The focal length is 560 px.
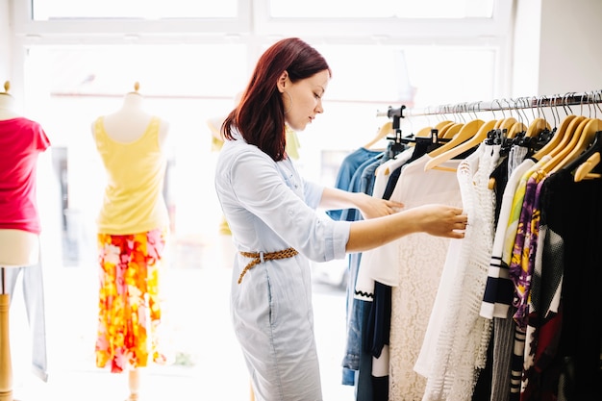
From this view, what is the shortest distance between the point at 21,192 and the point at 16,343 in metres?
1.02

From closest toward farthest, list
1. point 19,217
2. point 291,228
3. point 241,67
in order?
point 291,228
point 19,217
point 241,67

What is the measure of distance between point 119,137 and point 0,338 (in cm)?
113

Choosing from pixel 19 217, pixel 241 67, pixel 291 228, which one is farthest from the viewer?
pixel 241 67

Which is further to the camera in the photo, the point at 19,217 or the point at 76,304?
the point at 76,304

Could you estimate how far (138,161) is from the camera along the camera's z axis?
2607mm

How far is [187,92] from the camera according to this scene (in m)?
3.09

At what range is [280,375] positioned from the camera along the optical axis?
5.08 ft

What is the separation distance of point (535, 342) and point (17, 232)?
2.24 m

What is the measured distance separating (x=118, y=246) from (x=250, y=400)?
37.7 inches

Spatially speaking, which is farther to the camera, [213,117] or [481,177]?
[213,117]

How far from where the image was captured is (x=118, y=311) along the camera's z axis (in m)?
2.69

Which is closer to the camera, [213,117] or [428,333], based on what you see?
[428,333]

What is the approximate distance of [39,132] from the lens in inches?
103

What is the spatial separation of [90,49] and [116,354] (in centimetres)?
162

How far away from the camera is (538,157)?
4.48 ft

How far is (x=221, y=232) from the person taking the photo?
2602mm

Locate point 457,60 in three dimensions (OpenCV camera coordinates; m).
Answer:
(0.83, -0.75, 2.96)

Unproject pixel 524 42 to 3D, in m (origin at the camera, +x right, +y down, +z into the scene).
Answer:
(1.08, -0.76, 2.69)

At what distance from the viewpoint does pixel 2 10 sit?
9.67 ft

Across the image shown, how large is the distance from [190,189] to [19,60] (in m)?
1.17

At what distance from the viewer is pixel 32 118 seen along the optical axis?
123 inches

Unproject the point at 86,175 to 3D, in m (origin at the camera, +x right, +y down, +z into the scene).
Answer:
(-1.23, -0.14, 3.20)
